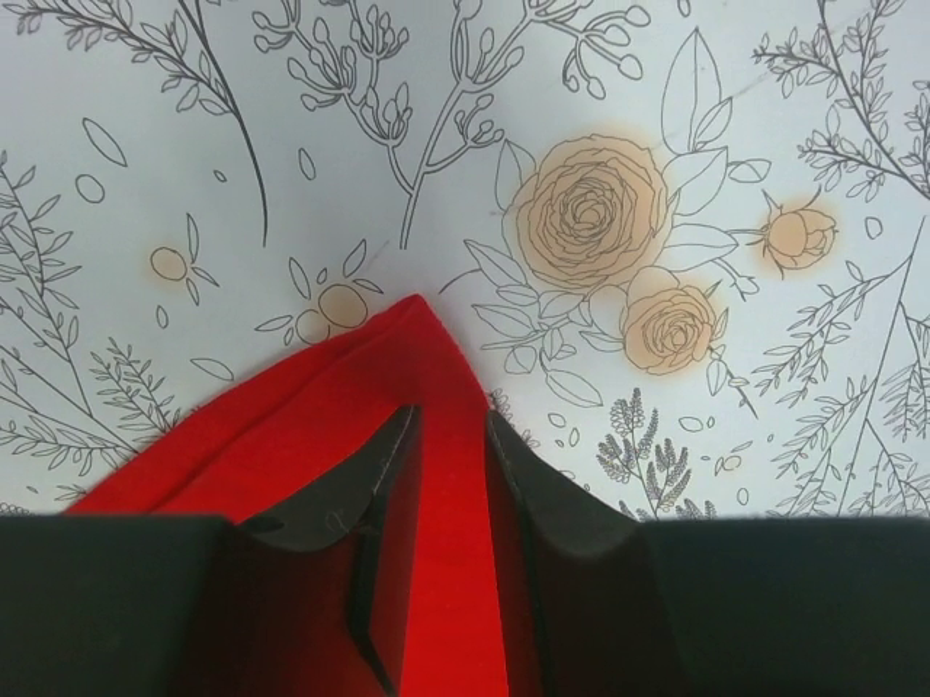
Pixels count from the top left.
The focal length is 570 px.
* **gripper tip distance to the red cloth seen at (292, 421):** 1.7 inches.
